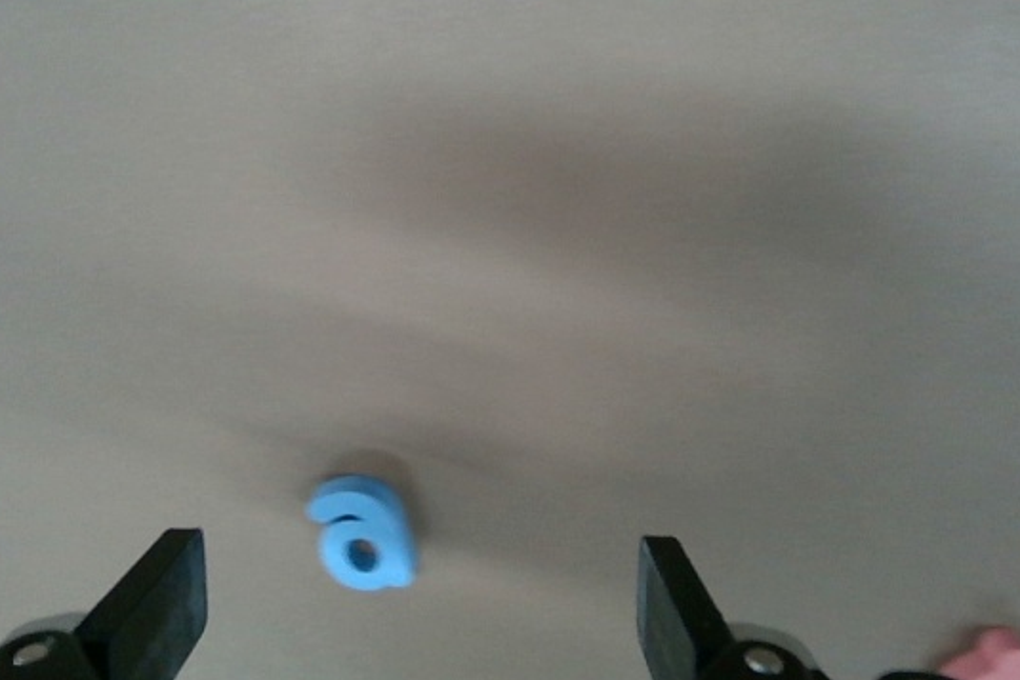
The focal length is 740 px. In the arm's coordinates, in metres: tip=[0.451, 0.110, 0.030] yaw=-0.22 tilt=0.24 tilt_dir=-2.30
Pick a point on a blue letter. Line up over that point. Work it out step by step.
Blue letter: at (365, 534)
Spot straight below the gripper: (448, 476)
Gap right in the image: about -0.023 m
Gap up in the image: about -0.015 m
Image right, in the arm's axes = (cos(yaw), sin(yaw)) = (cos(-0.22), sin(-0.22)) = (0.976, -0.218)
Image up, in the arm's axes = (-sin(yaw), cos(yaw)) = (0.218, 0.976)
Move = gap right * image right + gap up * image up = -0.023 * (0.976, -0.218) + (-0.015) * (0.218, 0.976) = (-0.026, -0.010) m
Goal = tip + move = (0.451, 0.110) + (-0.026, -0.010) = (0.425, 0.100) m
Distance to move = sqrt((-0.026)^2 + (-0.010)^2) = 0.028 m
Lined up before the move (within 0.02 m)? 0.028 >= 0.02, so no
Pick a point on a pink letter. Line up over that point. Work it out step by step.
Pink letter: at (1005, 673)
Spot straight below the gripper: (448, 476)
Gap right in the image: about 0.147 m
Gap up in the image: about -0.047 m
Image right, in the arm's axes = (cos(yaw), sin(yaw)) = (cos(-0.22), sin(-0.22)) = (0.976, -0.218)
Image up, in the arm's axes = (-sin(yaw), cos(yaw)) = (0.218, 0.976)
Move = gap right * image right + gap up * image up = 0.147 * (0.976, -0.218) + (-0.047) * (0.218, 0.976) = (0.133, -0.078) m
Goal = tip + move = (0.451, 0.110) + (0.133, -0.078) = (0.584, 0.032) m
Distance to move = sqrt(0.133^2 + (-0.078)^2) = 0.154 m
Lined up before the move (within 0.02 m)? 0.154 >= 0.02, so no
